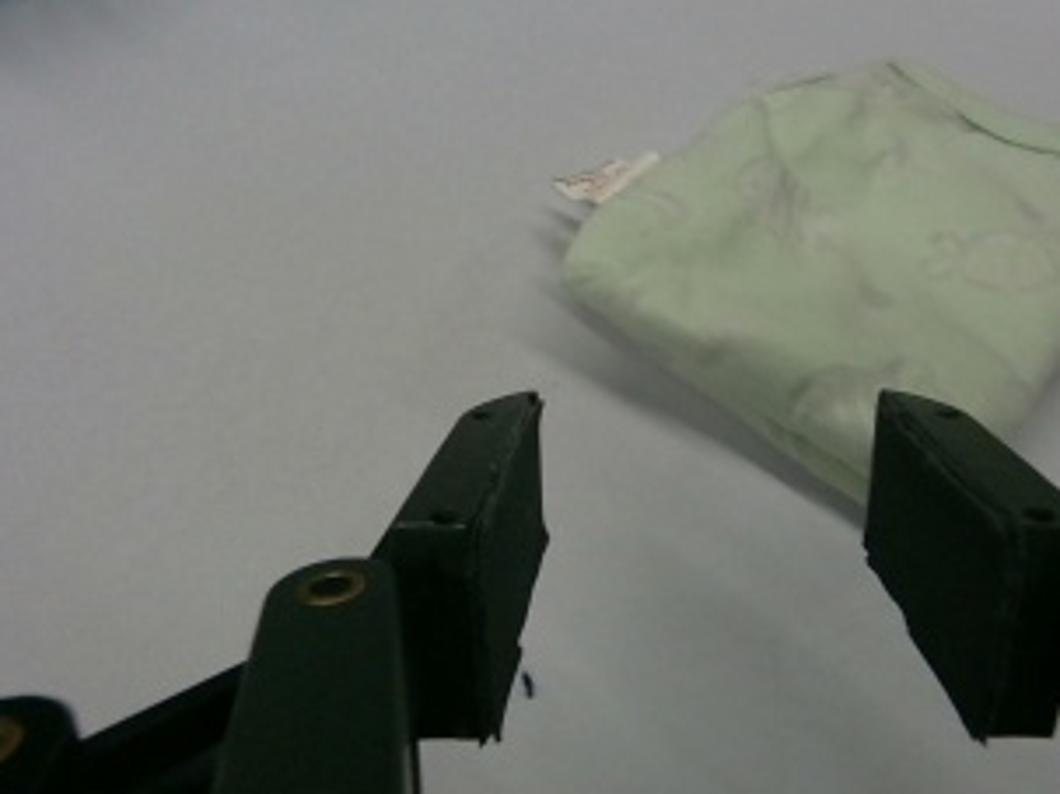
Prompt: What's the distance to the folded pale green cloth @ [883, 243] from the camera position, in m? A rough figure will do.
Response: Around 0.18 m.

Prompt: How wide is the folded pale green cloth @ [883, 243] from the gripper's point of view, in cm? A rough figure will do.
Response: Around 10 cm.

